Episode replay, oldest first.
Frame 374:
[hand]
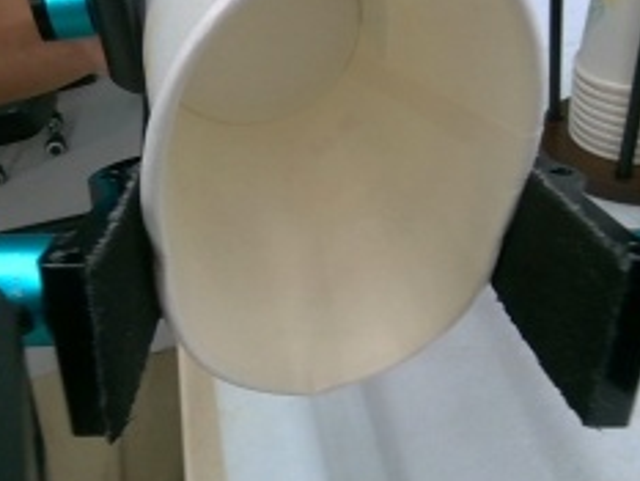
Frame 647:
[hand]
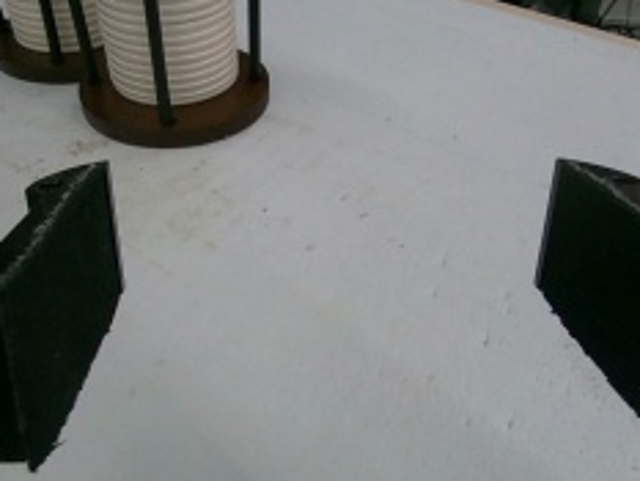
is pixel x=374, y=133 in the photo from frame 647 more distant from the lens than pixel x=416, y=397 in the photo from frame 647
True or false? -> true
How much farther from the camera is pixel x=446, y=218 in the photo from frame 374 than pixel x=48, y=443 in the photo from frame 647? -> 3.5cm
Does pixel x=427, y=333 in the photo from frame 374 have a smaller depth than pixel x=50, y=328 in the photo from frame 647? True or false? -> false
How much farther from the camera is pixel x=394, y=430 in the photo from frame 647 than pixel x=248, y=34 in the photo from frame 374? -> 5.9cm
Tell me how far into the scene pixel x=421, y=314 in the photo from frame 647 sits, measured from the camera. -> 23.0cm
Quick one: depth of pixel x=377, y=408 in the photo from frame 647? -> 19.8cm
